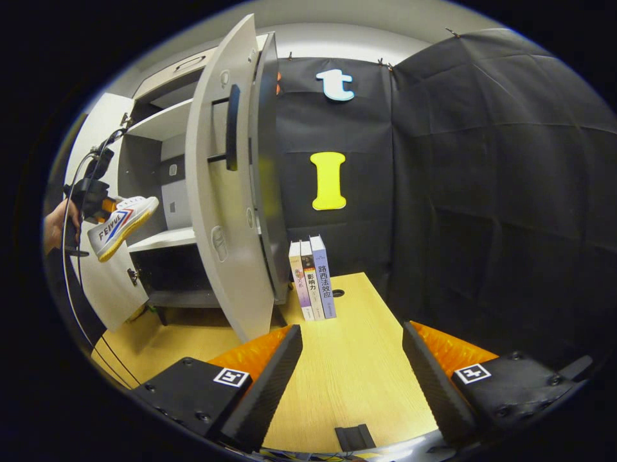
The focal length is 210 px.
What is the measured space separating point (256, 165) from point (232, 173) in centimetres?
12.3

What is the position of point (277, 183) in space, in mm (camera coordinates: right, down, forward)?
(-111, -182, 685)

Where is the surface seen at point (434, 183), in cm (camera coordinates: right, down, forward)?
(52.0, -23.7, 72.4)

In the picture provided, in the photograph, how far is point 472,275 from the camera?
0.584 m

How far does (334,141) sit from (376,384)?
1.013 metres

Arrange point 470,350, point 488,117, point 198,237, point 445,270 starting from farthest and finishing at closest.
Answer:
point 445,270
point 488,117
point 198,237
point 470,350

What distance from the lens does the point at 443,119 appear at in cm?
58.3

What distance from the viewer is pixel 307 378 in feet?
1.147

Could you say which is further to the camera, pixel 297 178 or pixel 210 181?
pixel 297 178

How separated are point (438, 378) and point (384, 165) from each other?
1.047 m

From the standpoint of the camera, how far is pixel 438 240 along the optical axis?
0.751 meters

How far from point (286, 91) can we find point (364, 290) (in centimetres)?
107.7

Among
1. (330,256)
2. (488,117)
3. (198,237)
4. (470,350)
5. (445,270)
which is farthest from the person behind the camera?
(330,256)

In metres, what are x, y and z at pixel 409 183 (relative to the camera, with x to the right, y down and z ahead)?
(0.474, -0.263, 0.873)

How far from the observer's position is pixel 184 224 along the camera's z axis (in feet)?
2.459

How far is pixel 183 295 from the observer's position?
0.537 metres

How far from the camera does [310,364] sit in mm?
397

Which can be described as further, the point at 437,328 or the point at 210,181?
the point at 437,328

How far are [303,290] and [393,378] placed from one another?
363 mm

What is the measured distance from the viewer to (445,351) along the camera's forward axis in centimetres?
7.4

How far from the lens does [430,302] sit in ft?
2.671

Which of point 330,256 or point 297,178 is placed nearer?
point 297,178

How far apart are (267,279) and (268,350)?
0.391 meters
